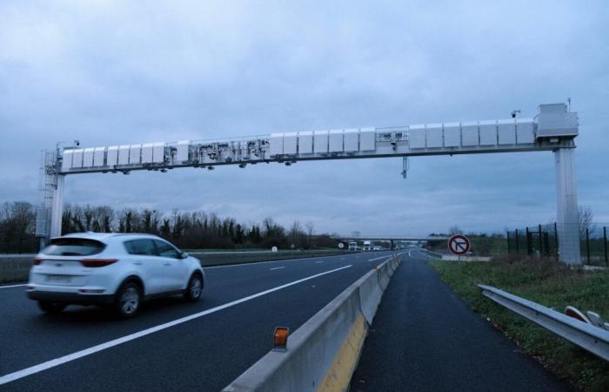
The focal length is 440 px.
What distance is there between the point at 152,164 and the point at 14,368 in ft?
72.0

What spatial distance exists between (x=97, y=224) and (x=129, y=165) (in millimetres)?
43889

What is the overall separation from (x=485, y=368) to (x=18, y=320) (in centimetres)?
833

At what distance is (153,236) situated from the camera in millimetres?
10469

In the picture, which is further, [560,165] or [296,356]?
[560,165]

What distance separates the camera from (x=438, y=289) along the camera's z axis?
54.4ft

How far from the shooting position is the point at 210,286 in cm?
1533

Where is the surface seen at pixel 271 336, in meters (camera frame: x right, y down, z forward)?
(-0.58, 2.45, 7.63)

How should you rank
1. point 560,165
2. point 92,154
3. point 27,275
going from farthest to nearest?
point 92,154
point 560,165
point 27,275

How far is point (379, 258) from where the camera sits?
5097 cm

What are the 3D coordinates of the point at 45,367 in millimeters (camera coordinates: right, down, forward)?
(-3326, 2197, 5621)

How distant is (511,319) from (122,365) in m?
7.36

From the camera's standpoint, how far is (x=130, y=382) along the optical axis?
5.16 m

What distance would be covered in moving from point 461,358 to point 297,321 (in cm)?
348

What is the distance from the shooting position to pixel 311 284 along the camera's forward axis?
1689cm

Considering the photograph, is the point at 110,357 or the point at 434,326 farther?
the point at 434,326

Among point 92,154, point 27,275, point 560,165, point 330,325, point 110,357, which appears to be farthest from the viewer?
point 92,154

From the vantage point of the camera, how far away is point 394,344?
7.38m

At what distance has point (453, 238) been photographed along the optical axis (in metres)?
19.8

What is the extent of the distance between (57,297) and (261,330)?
3.96m

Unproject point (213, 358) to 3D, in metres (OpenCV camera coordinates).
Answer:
(-1.30, 2.31, 6.23)

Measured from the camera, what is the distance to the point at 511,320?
350 inches

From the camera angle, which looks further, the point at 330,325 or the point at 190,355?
the point at 190,355
